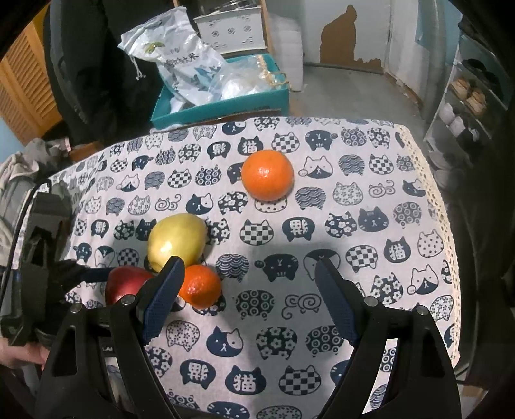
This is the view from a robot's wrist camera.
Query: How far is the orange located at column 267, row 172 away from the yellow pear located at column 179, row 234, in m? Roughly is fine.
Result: about 0.12 m
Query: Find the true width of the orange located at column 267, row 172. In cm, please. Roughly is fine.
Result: about 6 cm
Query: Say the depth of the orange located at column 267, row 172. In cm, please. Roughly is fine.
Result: about 22 cm
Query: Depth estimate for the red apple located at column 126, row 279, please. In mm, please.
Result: about 163 mm
